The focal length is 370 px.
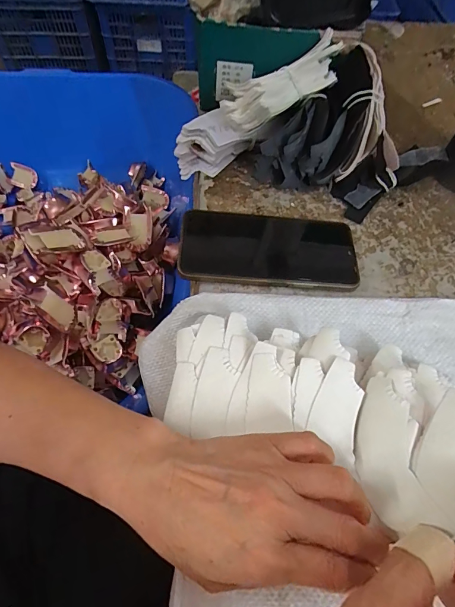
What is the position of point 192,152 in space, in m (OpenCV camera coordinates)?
(-0.038, -0.164, 0.399)

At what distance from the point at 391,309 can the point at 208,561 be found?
0.241m

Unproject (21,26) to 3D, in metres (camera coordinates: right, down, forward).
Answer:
(-0.795, -1.071, 1.416)

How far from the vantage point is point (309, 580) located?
0.570 feet

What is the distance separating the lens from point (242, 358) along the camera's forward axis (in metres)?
0.263

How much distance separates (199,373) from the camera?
0.263 m

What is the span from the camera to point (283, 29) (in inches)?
15.21

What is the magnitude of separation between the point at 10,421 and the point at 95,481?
0.060m

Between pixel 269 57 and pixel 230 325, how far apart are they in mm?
321

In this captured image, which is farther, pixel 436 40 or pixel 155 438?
pixel 436 40

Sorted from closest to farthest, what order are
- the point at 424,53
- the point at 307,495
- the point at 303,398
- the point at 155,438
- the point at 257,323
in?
1. the point at 307,495
2. the point at 155,438
3. the point at 303,398
4. the point at 257,323
5. the point at 424,53

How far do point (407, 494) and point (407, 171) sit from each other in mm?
326

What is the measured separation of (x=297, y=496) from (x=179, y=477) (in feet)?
0.207

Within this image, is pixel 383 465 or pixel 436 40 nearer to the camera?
pixel 383 465

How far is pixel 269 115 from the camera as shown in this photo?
365 millimetres

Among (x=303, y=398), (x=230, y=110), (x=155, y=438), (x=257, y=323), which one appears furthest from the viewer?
(x=230, y=110)

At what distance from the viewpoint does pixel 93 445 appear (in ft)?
0.670

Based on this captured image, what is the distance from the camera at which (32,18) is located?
4.724 ft

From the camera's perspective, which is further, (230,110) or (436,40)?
(436,40)

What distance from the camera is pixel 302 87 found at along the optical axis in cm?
37.3

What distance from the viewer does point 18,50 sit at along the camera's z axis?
1561 mm

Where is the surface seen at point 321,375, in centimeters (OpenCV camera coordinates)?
(6.4, 4.9, 25.3)

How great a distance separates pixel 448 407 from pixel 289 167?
26.0 cm
